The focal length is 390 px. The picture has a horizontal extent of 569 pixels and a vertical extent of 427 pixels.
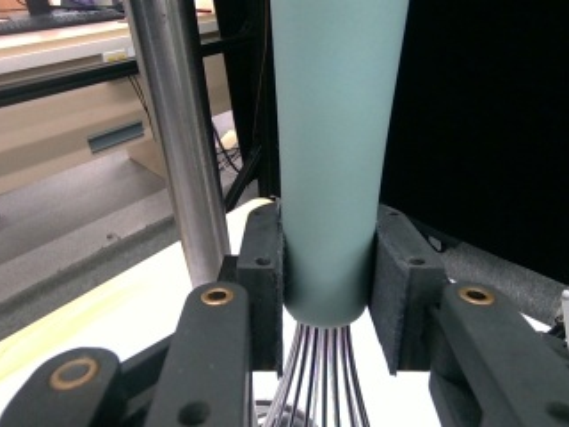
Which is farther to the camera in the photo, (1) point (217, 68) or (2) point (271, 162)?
(1) point (217, 68)

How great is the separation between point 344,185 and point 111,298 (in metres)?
0.478

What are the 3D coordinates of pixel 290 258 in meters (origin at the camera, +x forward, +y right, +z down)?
(0.095, 0.001, 0.011)

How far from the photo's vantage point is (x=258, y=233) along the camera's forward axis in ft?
0.305

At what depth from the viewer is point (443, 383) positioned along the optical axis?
72 mm

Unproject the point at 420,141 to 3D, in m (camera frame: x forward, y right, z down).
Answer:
(0.890, 0.313, -0.166)

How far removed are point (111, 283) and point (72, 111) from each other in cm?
105.3

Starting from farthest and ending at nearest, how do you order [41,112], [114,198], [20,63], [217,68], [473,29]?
[114,198] → [217,68] → [41,112] → [20,63] → [473,29]

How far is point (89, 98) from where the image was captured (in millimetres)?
1341

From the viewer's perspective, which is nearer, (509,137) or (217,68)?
(509,137)

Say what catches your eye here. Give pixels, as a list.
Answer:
- whisk wires (317, 374)

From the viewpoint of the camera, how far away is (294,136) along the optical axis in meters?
0.081

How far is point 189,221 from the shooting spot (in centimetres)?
13.6

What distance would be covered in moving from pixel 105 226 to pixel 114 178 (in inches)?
16.07

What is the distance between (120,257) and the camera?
148.2cm

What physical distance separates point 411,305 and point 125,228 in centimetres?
170.0

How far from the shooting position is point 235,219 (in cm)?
60.9

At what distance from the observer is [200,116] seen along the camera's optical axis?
12.2cm
